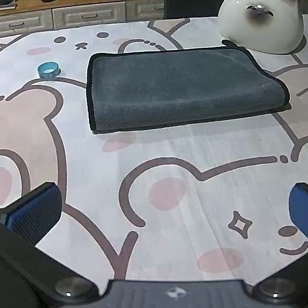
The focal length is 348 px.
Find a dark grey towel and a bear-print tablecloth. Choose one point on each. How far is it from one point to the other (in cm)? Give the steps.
Dark grey towel: at (183, 87), depth ≈ 54.1 cm
Bear-print tablecloth: at (176, 161), depth ≈ 43.5 cm
Difference in the image plane ≈ 10.0 cm
Depth difference = 54.1 - 43.5 = 10.6 cm
Total distance = sqrt(difference in the image plane^2 + depth difference^2) = sqrt(10.0^2 + 10.6^2) = 14.6 cm
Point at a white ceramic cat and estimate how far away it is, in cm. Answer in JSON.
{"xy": [261, 20], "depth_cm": 62.7}
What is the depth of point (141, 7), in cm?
222.0
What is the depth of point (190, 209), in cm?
38.0
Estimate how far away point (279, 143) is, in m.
0.47
